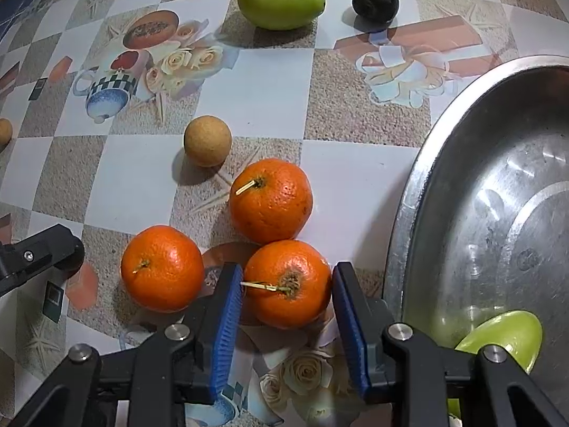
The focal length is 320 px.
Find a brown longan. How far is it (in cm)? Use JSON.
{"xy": [208, 141], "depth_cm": 15.4}
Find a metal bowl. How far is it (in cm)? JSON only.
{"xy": [413, 196], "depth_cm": 11.6}
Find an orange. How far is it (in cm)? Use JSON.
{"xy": [291, 302], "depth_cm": 11.8}
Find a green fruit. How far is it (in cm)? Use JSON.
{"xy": [505, 336], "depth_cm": 9.6}
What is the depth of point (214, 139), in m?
0.155
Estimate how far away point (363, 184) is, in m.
0.154
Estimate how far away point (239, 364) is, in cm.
14.0
